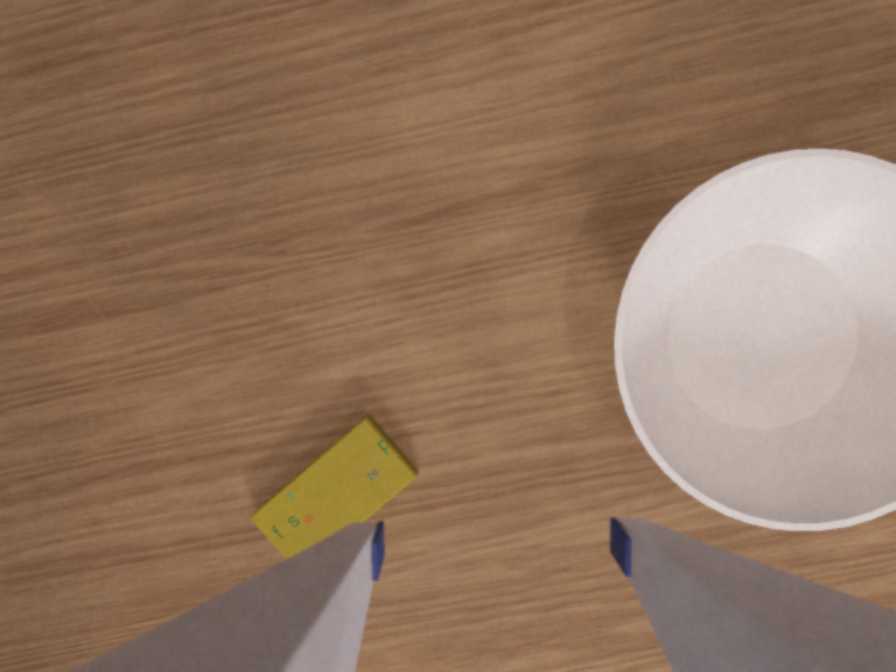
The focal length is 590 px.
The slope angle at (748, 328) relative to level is 0 degrees.
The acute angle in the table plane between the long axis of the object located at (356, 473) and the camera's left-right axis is 41 degrees.
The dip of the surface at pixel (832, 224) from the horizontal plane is 43 degrees.
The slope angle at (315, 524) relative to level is 0 degrees.
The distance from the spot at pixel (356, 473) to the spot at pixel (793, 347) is 17.1 cm.
